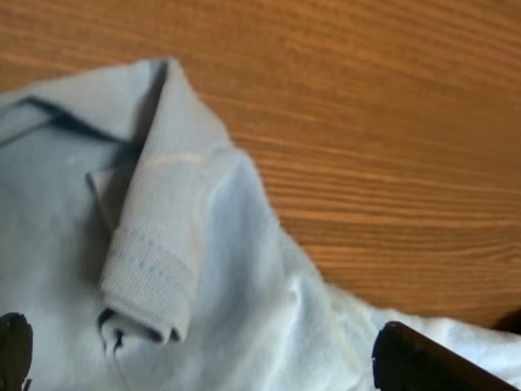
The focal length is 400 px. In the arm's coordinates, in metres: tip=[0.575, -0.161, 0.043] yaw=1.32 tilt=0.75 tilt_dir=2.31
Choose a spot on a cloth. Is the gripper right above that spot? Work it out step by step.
Cloth: at (66, 207)
Where the gripper would land: (178, 326)
Gap right in the picture ~ -0.028 m
Gap up in the picture ~ 0.034 m
Picture right, in the arm's axes = (cos(yaw), sin(yaw)) = (cos(1.32), sin(1.32)) = (0.248, 0.969)
Picture up, in the arm's axes = (-sin(yaw), cos(yaw)) = (-0.969, 0.248)
Move = gap right * picture right + gap up * picture up = -0.028 * (0.248, 0.969) + 0.034 * (-0.969, 0.248) = (-0.040, -0.019) m
New position = tip + move = (0.575, -0.161) + (-0.040, -0.019) = (0.535, -0.180) m
Length of the move = sqrt((-0.040)**2 + (-0.019)**2) = 0.044 m
Lined up (within 0.02 m)? 0.044 >= 0.02, so no
